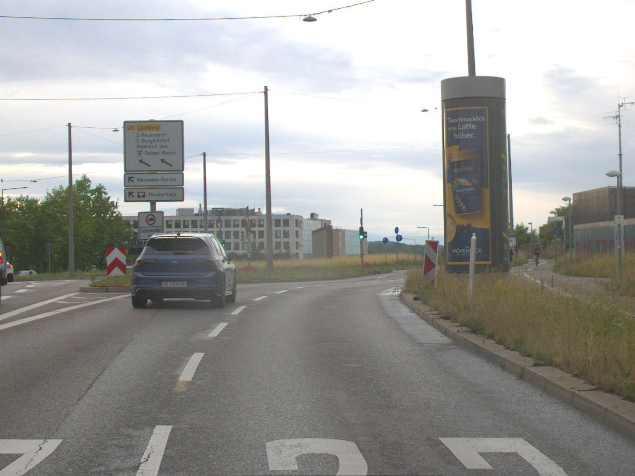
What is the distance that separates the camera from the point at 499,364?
50.0 ft

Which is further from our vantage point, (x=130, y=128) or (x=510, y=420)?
(x=130, y=128)

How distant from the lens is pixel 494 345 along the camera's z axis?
16.3 meters

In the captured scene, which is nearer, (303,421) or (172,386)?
(303,421)

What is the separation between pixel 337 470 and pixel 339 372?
20.0 ft

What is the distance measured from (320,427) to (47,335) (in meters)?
10.0

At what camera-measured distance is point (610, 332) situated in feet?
49.8

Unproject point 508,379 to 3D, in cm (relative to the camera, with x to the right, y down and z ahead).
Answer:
(196, 144, 1391)

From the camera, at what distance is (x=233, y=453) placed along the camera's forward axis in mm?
9245

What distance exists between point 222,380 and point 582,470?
5.58 metres

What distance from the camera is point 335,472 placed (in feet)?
27.9

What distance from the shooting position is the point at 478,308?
1976 centimetres

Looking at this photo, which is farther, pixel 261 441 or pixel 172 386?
pixel 172 386

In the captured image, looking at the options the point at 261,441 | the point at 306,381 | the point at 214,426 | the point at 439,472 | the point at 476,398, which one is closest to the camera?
the point at 439,472

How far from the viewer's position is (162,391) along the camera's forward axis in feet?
41.8

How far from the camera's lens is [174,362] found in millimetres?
15634

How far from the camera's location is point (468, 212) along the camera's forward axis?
29.9m

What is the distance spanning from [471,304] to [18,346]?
6.92 m

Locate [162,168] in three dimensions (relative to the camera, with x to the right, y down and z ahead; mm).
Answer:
(-5463, -2416, 47866)

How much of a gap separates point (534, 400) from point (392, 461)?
12.0 feet

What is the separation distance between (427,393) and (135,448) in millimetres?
4025

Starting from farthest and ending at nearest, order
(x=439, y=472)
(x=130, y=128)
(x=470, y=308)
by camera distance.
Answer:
(x=130, y=128)
(x=470, y=308)
(x=439, y=472)

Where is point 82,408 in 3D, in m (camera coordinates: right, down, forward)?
(-1.97, 1.42, 11.44)
